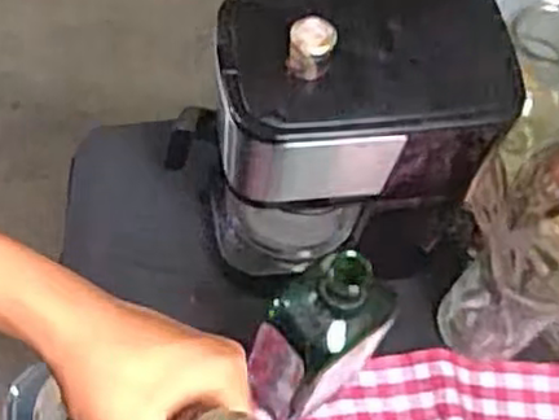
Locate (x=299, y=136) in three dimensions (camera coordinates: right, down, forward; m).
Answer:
(0.011, -0.048, 0.576)

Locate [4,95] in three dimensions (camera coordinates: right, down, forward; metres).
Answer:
(-0.586, -0.247, 1.748)

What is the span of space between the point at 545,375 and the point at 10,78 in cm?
133.0

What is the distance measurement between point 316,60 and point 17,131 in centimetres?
130.9

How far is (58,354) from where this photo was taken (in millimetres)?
378

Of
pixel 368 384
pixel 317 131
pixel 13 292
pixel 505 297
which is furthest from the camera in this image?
pixel 368 384

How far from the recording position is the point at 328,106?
593mm

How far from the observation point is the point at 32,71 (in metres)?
1.76

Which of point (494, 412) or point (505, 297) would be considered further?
point (494, 412)

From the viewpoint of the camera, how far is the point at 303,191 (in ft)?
2.07

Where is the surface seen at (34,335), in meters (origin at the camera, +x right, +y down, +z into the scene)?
(-0.114, 0.058, 0.380)

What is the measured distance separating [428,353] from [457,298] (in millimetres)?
55

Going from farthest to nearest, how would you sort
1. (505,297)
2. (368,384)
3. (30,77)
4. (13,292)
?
(30,77)
(368,384)
(505,297)
(13,292)

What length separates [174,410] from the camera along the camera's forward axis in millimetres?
370

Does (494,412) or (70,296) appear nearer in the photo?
(70,296)

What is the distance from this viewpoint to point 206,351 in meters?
0.39

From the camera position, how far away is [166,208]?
2.727ft

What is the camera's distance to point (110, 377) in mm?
372

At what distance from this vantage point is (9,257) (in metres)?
0.38

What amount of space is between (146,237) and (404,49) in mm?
336

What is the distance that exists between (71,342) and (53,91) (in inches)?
57.54

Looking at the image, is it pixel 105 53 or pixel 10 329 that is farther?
pixel 105 53

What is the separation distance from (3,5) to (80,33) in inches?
7.34
